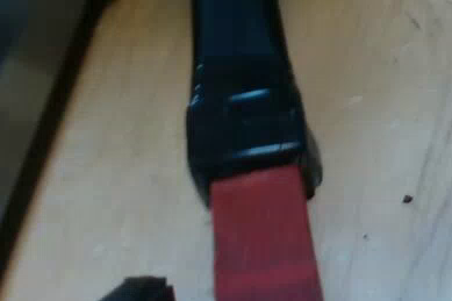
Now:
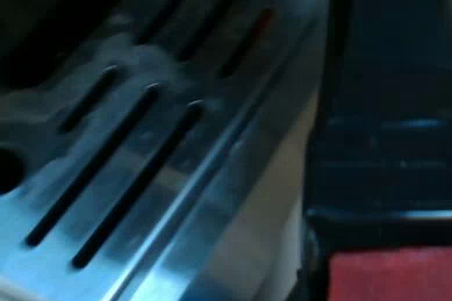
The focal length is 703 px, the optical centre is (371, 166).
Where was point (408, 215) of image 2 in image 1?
moved
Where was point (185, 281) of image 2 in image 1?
out of view
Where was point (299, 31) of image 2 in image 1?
out of view
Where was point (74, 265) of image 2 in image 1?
out of view
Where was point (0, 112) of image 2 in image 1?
out of view
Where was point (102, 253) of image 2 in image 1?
out of view
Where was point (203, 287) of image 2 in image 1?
out of view
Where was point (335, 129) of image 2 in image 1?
moved
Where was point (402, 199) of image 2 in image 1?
moved
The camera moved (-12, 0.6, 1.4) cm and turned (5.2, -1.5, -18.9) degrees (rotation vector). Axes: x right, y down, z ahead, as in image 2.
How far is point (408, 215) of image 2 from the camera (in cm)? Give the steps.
In image 1: it moved, so can't triangulate
Depth by eye ~ 8.9 cm
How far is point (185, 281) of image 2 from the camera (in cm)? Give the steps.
In image 1: out of view, so can't triangulate
Depth by eye ~ 20.1 cm
